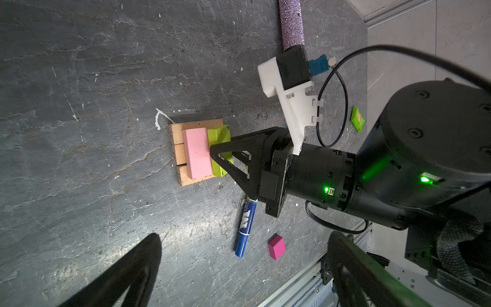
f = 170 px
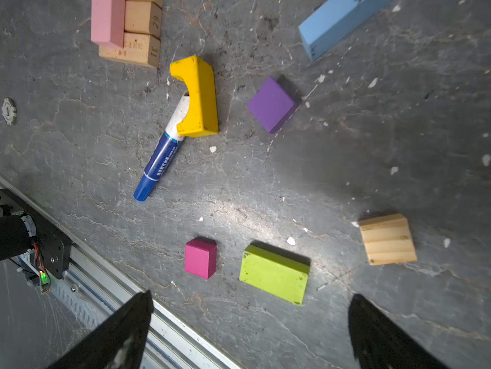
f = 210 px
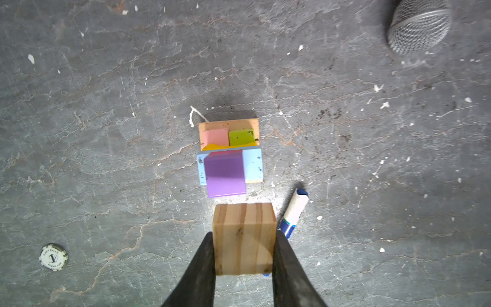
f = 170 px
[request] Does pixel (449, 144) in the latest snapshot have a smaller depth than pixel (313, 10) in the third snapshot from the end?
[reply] Yes
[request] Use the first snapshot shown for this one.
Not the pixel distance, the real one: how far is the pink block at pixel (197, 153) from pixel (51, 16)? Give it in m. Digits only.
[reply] 0.183
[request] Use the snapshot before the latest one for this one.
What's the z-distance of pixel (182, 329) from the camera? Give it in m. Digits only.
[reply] 0.255
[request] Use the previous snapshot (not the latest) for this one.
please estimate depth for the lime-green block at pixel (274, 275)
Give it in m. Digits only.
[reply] 0.182
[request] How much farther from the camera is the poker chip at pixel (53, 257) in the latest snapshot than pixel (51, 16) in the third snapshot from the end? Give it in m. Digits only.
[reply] 0.093
